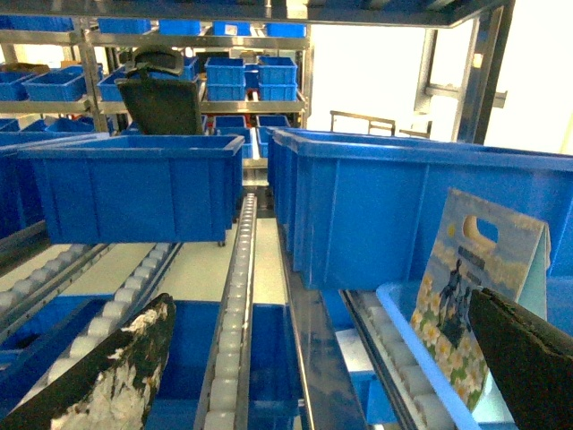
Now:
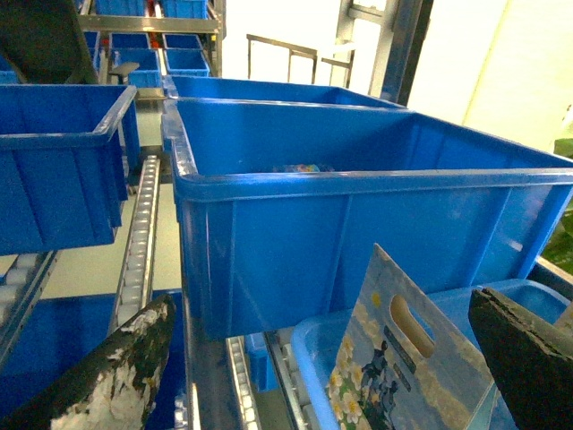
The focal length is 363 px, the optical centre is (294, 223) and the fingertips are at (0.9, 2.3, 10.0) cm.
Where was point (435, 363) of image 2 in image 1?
[499, 247]
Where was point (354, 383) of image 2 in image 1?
[433, 311]
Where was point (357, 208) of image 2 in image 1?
[433, 176]
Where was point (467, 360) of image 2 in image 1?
[522, 227]
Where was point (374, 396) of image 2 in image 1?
[451, 310]
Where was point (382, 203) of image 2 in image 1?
[454, 175]
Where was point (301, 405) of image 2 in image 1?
[384, 344]
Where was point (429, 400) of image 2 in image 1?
[496, 280]
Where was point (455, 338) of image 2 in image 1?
[513, 218]
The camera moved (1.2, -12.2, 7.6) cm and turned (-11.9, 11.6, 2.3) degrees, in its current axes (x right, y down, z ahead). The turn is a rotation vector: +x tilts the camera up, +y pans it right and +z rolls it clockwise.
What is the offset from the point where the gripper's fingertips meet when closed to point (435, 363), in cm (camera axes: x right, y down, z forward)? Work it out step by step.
In image 1: (499, 247)
Lens distortion: small
Corrected for the turn = (499, 247) rotated by (11.9, -11.6, -2.3) degrees = (411, 166)
Parallax in y = 166 - 363 = -197 px
Pixels from centre = 166 - 223 = -57 px
Depth = (focal length · move down - pixels from centre · move ahead) / parallax = (363 · (-12.2) - (-57) · 7.6) / (-197) = (-4428.6 - (-433.2)) / (-197) = -3995.4 / (-197) = 20.3 cm
Right of the camera = (x - centre x) · depth / focal length = (435 - 294) · 20.3 / 363 = 7.9 cm
Down from the camera = (y - centre y) · depth / focal length = (363 - 223) · 20.3 / 363 = 7.8 cm
From the fingertips = (right, down, depth) - fingertips = (7.9, 7.8, 20.3) - (0.9, 2.3, 10.0) = (7.0, 5.5, 10.3) cm
Between the fingers? no
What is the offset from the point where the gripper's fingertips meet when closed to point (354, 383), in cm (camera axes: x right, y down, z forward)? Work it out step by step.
In image 1: (433, 311)
Lens distortion: small
Corrected for the turn = (433, 311) rotated by (11.9, -11.6, -2.3) degrees = (353, 227)
Parallax in y = 227 - 383 = -156 px
Pixels from centre = 227 - 223 = 4 px
Depth = (focal length · move down - pixels from centre · move ahead) / parallax = (363 · (-12.2) - 4 · 7.6) / (-156) = (-4428.6 - 30.4) / (-156) = -4459 / (-156) = 28.6 cm
Right of the camera ≈ 4.7 cm
Down from the camera ≈ 12.8 cm
From the fingertips = (right, down, depth) - fingertips = (4.7, 12.8, 28.6) - (0.9, 2.3, 10.0) = (3.8, 10.5, 18.6) cm
Between the fingers? no
